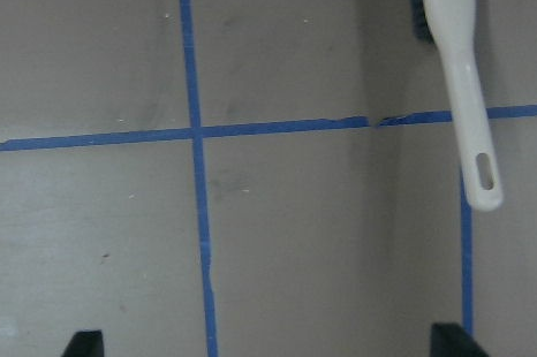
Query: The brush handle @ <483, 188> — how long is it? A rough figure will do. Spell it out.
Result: Twelve centimetres.
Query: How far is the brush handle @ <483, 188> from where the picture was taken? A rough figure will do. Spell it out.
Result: Thirty-nine centimetres.
